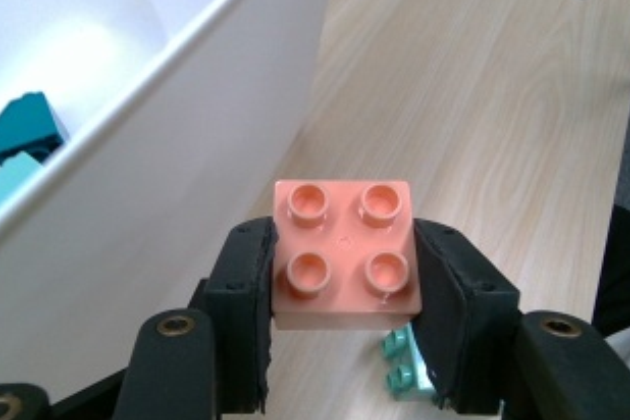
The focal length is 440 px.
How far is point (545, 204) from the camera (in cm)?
27.1
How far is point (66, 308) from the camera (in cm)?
10.3
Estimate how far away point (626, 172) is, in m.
1.143
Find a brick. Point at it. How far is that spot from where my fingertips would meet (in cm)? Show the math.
Where the fingertips would meet: pixel (343, 263), depth: about 11.4 cm
Brick: pixel (343, 255), depth: about 8.8 cm
Forward = object depth - fingertip depth = 8.8 - 11.4 = -2.6 cm
Right of the fingertips: about -0.2 cm
Down from the fingertips: about -0.3 cm
Total distance = sqrt(forward^2 + right^2 + down^2) = sqrt((-2.6)^2 + (-0.2)^2 + (-0.3)^2) = 2.6 cm
